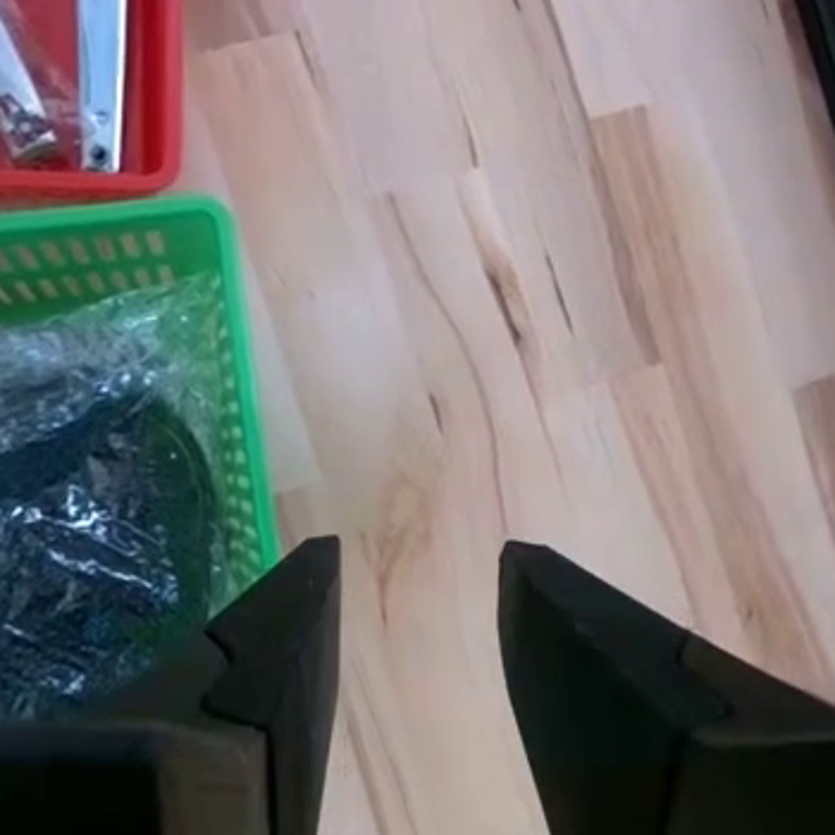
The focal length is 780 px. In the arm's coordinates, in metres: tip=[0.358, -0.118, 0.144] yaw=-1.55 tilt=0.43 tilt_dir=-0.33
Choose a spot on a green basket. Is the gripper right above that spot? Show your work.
Green basket: at (234, 354)
Going straight down, the gripper lands at: (306, 507)
Offset right in the picture ≈ -0.025 m
Offset up in the picture ≈ 0.044 m
Picture right, in the arm's axes = (cos(yaw), sin(yaw)) = (cos(-1.55), sin(-1.55)) = (0.021, -1.000)
Picture up, in the arm's axes = (-sin(yaw), cos(yaw)) = (1.000, 0.021)
Move = offset right · picture right + offset up · picture up = -0.025 · (0.021, -1.000) + 0.044 · (1.000, 0.021) = (0.043, 0.026) m
Goal = tip + move = (0.358, -0.118) + (0.043, 0.026) = (0.401, -0.092) m
Distance to move = √(0.043² + 0.026²) = 0.050 m
Lined up (within 0.02 m)? 0.050 ≥ 0.02, so no
